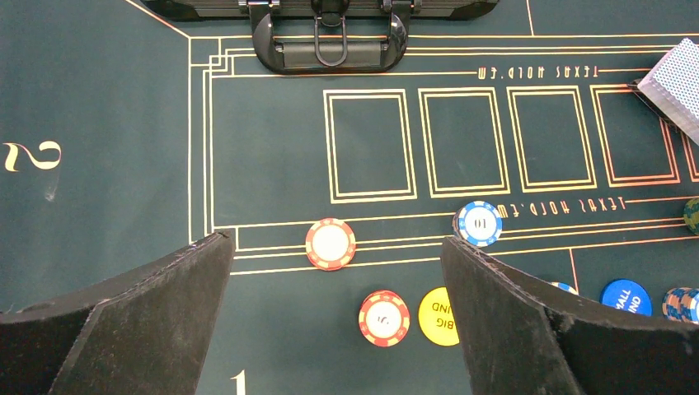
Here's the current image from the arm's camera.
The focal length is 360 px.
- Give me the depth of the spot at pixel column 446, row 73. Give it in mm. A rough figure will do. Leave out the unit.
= 350
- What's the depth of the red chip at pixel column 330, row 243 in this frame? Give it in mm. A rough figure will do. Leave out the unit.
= 279
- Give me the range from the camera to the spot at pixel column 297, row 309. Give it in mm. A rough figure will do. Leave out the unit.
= 301
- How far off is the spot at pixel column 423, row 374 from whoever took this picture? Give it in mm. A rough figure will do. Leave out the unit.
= 302
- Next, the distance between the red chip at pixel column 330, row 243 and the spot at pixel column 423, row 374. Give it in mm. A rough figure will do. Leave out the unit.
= 140
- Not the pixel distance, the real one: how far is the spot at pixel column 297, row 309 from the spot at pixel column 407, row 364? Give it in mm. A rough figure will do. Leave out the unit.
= 105
